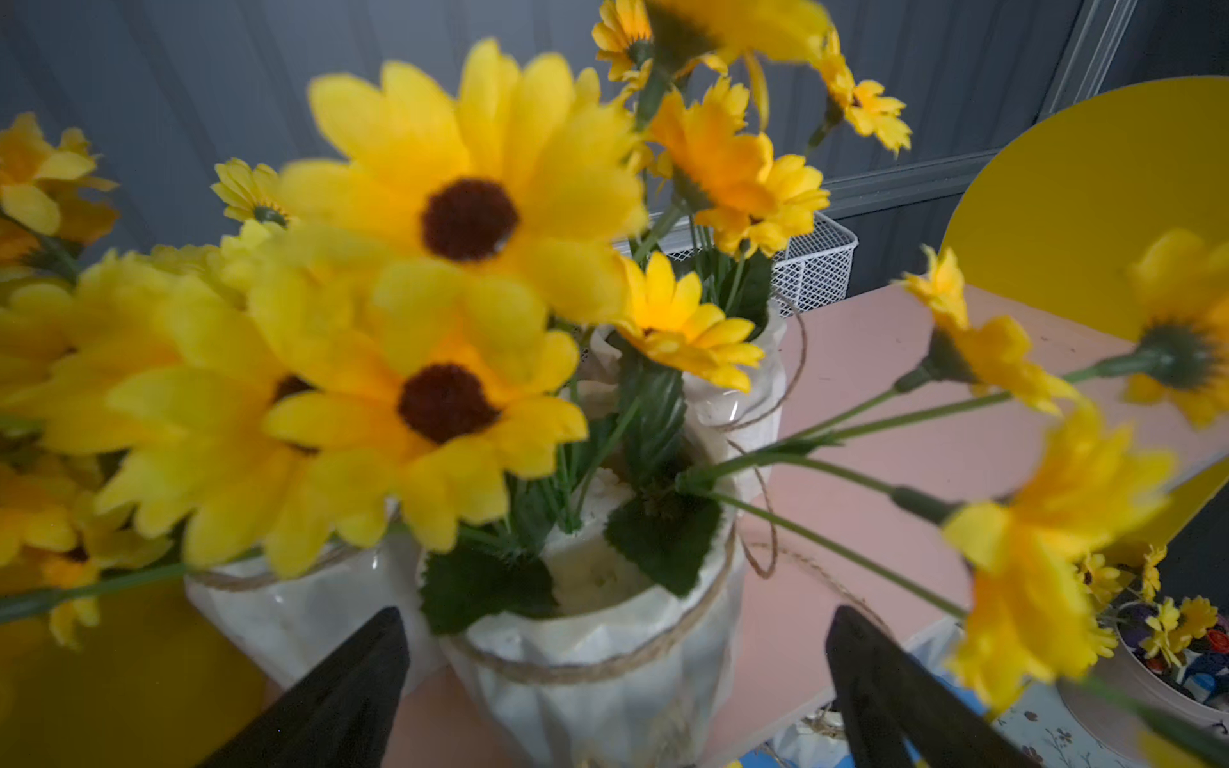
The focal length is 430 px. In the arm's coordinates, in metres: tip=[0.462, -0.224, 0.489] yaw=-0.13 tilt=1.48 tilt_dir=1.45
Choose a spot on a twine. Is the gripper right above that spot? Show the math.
Twine: at (527, 673)
Going straight down, the gripper lands at: (615, 626)
Offset right in the image ≈ -0.018 m
Offset up in the image ≈ -0.008 m
Image right, in the arm's axes = (cos(yaw), sin(yaw)) = (cos(-0.13), sin(-0.13)) = (0.992, -0.130)
Image up, in the arm's axes = (-sin(yaw), cos(yaw)) = (0.130, 0.992)
Move = offset right × image right + offset up × image up = -0.018 × (0.992, -0.130) + (-0.008) × (0.130, 0.992) = (-0.019, -0.006) m
New position = tip + move = (0.462, -0.224) + (-0.019, -0.006) = (0.443, -0.230) m
Distance to move = √((-0.019)² + (-0.006)²) = 0.01992 m
Lined up (within 0.02 m)? 0.01992 < 0.02, so yes
